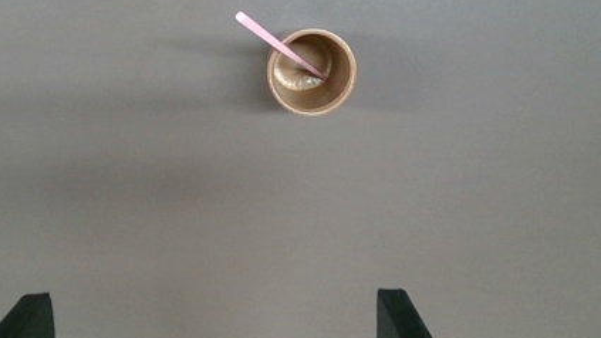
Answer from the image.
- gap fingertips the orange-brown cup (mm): 433
